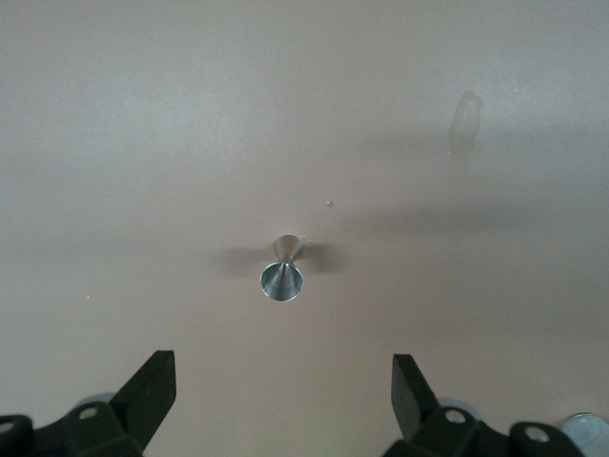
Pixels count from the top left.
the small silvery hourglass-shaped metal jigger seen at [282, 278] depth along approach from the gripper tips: 10.6 inches
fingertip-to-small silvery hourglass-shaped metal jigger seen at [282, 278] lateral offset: Left by 0.8 inches
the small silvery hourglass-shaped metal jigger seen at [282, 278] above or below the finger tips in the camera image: Above
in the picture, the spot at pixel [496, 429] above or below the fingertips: Below
